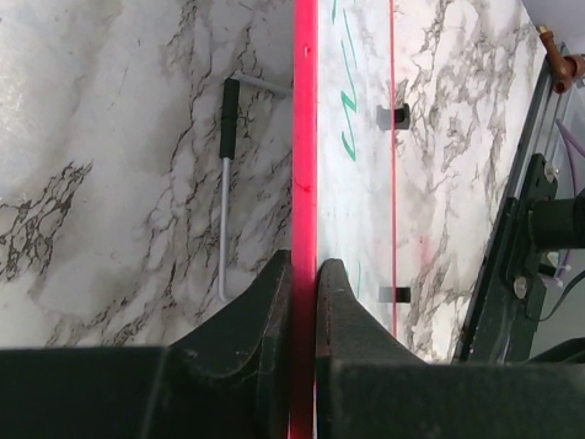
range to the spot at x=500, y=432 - 3 centimetres
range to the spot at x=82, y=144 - 27 centimetres
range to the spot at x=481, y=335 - 50 centimetres
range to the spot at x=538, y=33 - 66 centimetres
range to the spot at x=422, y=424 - 3 centimetres
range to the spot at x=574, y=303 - 68 centimetres
